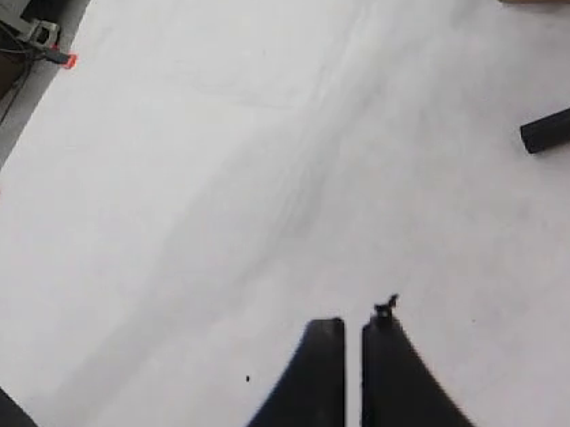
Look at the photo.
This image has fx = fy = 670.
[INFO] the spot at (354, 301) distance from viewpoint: 431 millimeters
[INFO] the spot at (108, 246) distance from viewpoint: 603 millimeters
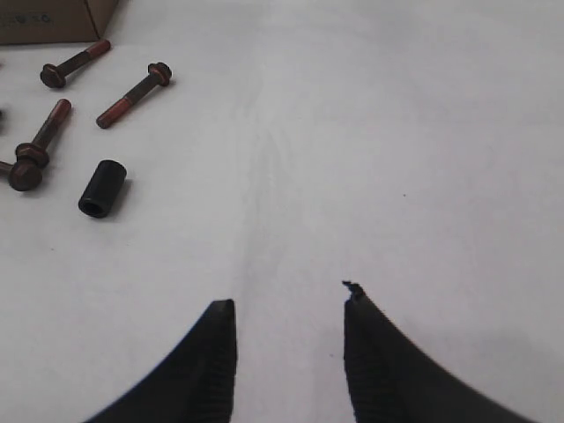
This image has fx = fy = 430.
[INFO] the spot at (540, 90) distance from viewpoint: 372 millimeters
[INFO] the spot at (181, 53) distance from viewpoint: 408 millimeters
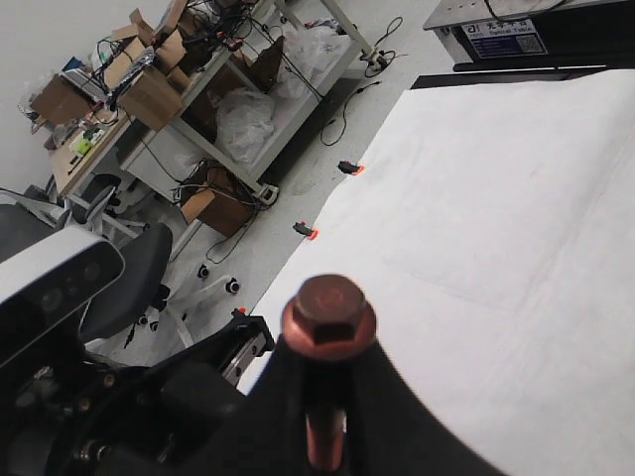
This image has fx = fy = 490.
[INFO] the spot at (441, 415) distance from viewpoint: 449 millimeters
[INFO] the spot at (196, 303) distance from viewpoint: 2563 millimeters
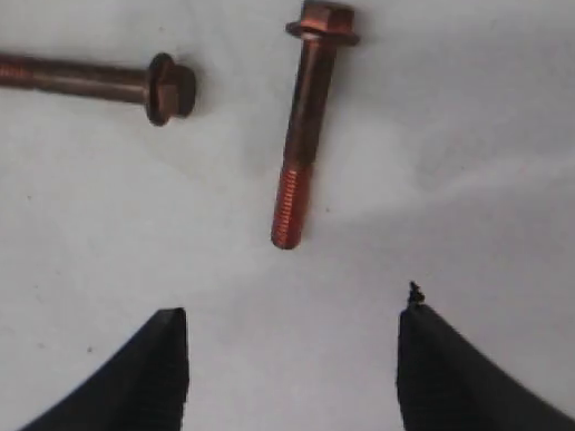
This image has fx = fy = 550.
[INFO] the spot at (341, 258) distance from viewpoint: 186 millimeters
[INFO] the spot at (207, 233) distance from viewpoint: 186 millimeters
